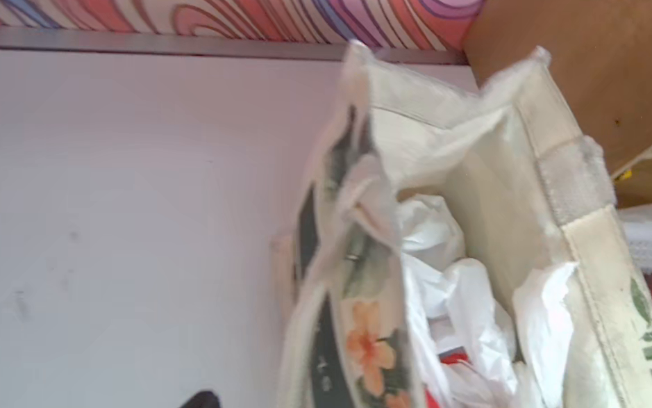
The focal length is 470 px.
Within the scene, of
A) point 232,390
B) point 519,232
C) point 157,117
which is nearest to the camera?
point 519,232

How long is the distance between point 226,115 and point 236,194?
0.081 metres

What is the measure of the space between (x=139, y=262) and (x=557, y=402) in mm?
322

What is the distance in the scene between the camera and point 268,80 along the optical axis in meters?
0.510

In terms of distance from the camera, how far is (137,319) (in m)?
0.401

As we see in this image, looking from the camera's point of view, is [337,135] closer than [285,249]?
Yes

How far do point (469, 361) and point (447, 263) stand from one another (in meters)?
0.061

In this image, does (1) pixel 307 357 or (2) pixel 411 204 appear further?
(2) pixel 411 204

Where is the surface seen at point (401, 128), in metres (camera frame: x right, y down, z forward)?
(0.040, -0.037, 0.239)

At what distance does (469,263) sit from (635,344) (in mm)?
99

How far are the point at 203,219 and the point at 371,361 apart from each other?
261 mm

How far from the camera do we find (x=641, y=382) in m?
0.204

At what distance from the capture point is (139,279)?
1.354ft

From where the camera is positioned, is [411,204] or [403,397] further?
[411,204]

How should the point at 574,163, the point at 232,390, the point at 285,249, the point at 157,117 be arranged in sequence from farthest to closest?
the point at 157,117
the point at 285,249
the point at 232,390
the point at 574,163

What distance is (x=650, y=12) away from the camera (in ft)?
1.024

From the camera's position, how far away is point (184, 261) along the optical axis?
0.423m

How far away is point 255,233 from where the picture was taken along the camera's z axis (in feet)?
1.452

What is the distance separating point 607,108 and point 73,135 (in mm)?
458

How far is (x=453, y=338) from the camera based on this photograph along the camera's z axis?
26.8 centimetres

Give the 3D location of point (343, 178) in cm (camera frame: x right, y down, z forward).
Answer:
(1.0, -1.2, 22.2)

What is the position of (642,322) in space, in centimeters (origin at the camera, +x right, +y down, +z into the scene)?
(15.4, 5.6, 20.4)

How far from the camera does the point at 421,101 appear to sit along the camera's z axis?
22.7 cm
